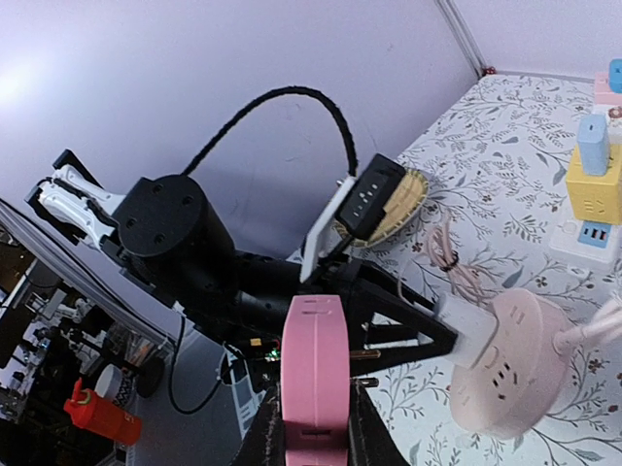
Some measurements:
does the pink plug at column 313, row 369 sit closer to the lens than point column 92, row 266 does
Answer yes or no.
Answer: yes
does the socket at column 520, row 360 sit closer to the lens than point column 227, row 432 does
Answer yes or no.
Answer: yes
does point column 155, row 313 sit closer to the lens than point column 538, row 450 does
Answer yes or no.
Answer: no
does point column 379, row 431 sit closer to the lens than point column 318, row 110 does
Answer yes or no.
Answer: yes
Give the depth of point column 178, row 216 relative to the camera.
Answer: The camera is 172 mm from point column 178, row 216.
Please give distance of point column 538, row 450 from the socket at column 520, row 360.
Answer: Estimated: 149 mm.
